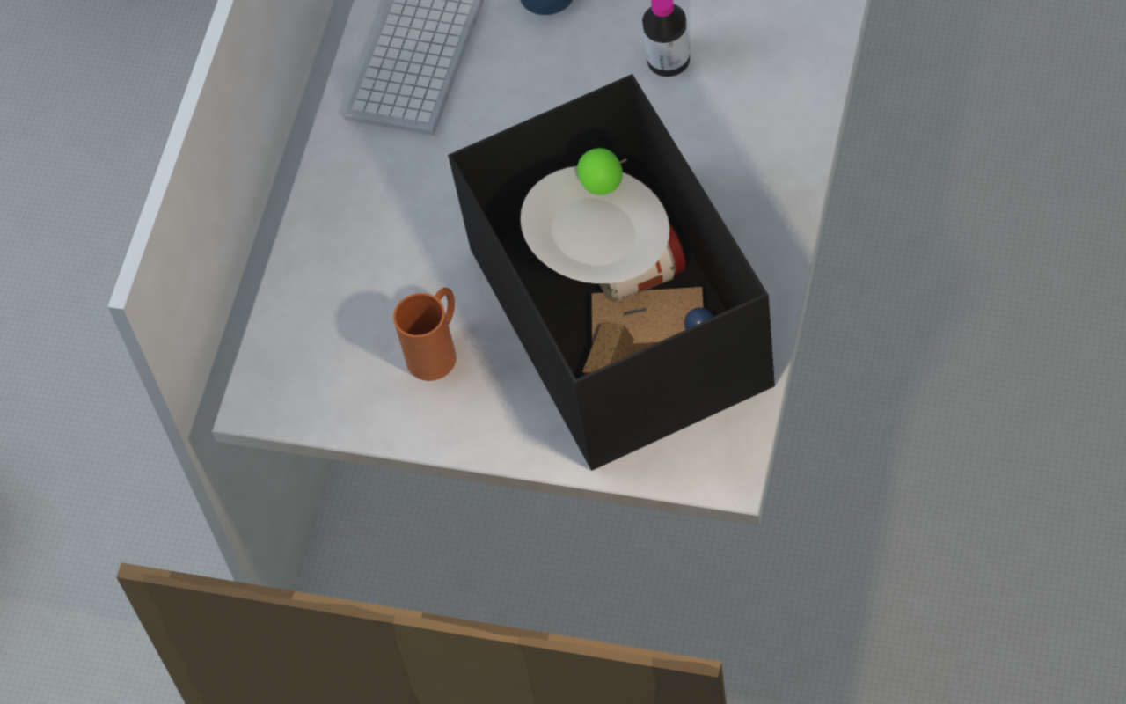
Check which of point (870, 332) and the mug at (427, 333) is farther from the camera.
Point (870, 332)
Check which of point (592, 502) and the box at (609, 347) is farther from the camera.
Point (592, 502)
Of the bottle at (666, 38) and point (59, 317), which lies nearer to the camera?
The bottle at (666, 38)
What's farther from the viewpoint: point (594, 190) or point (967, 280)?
Point (967, 280)
